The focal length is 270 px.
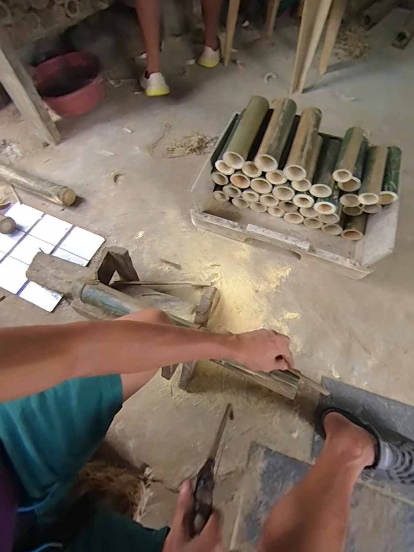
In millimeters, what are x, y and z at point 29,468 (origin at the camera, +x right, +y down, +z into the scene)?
(-261, 279, 411)

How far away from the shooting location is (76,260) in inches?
36.85

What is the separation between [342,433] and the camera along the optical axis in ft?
2.16

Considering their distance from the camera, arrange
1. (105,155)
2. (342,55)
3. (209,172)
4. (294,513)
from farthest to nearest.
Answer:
(342,55) → (105,155) → (209,172) → (294,513)

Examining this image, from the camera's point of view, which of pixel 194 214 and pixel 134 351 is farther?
pixel 194 214

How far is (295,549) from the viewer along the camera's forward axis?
1.459 feet

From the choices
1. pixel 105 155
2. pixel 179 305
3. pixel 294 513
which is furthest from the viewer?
pixel 105 155

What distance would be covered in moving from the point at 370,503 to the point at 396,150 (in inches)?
37.48

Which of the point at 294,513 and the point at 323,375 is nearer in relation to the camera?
the point at 294,513

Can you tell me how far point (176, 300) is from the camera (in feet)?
2.54

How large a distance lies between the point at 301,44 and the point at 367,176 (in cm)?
69.8

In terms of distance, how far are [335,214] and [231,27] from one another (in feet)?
3.29

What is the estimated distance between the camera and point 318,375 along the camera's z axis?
808 millimetres

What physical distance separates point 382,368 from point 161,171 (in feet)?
3.37

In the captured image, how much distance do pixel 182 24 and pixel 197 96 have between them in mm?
460

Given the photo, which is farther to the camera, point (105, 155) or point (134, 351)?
point (105, 155)

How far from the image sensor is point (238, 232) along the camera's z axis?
0.90 metres

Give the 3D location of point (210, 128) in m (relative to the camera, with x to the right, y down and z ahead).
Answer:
(0.015, -0.657, 1.128)

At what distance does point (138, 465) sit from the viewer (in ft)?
2.37

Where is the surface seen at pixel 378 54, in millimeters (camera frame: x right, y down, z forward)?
(883, -1146, 1296)

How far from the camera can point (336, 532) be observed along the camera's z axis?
0.50 meters

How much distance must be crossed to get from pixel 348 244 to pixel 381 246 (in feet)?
0.55

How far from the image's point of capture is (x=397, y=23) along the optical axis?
1.37 metres
